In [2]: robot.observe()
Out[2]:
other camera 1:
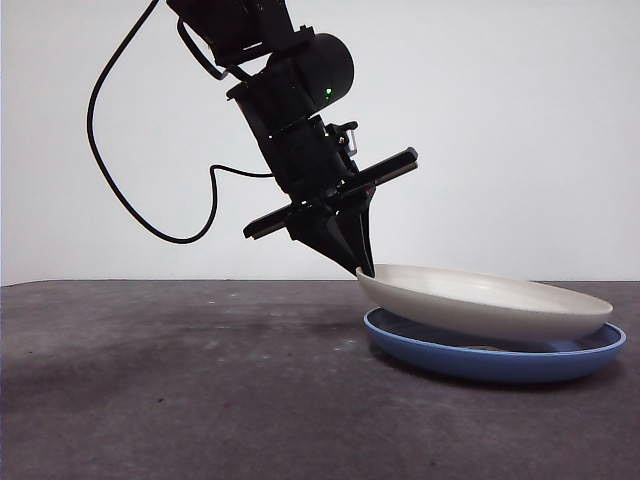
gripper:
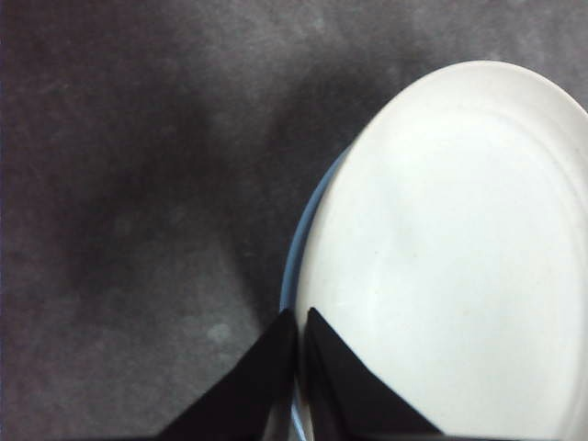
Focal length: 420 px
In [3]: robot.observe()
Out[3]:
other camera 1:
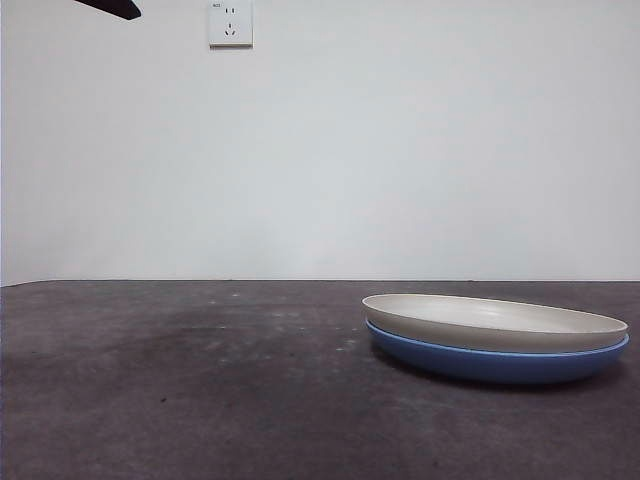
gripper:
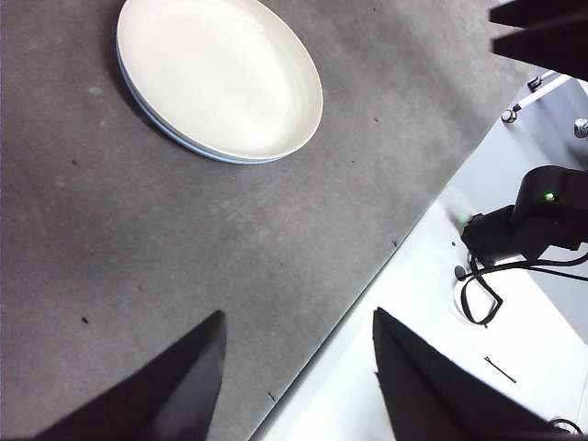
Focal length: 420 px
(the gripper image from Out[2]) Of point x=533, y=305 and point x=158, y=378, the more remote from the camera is point x=533, y=305.
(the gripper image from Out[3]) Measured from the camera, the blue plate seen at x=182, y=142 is 37 cm away.
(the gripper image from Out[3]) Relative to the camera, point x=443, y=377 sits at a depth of 8 cm.
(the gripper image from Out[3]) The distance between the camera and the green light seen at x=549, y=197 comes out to 45 cm.
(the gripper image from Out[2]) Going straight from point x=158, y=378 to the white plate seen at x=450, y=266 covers 12 cm.
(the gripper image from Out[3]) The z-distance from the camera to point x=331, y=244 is 43 cm.
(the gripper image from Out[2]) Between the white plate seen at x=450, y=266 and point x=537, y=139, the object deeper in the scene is point x=537, y=139.
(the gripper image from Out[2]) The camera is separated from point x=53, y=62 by 16 cm.
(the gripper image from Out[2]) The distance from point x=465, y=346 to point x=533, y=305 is 5 cm.
